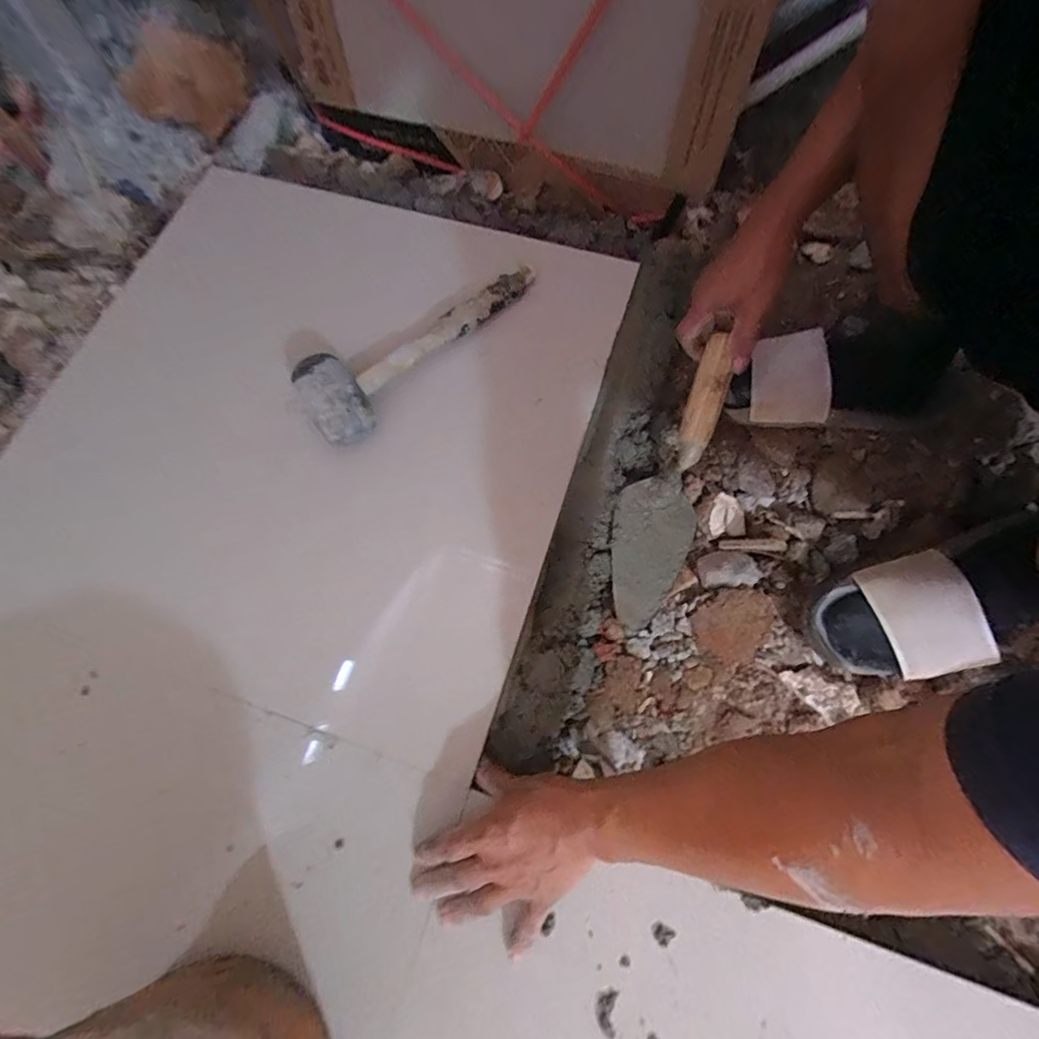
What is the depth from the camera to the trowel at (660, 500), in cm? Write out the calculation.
Opposite edges: (714, 332), (643, 629)
True span across the line of sight ≈ 30.8 cm
Apparent span = √((714 − 643)² + (629 − 332)²) = 305 px
Focal length ≈ 490 px
Distance = focal length × true span / apparent span = 490 × 30.8 / 305 = 49.5 cm
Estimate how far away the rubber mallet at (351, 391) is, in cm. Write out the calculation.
Opposite edges: (291, 383), (535, 278)
True span across the line of sight ≈ 29.1 cm
Apparent span = √((535 − 291)² + (383 − 278)²) = 266 px
Distance = focal length × true span / apparent span = 490 × 29.1 / 266 = 53.6 cm
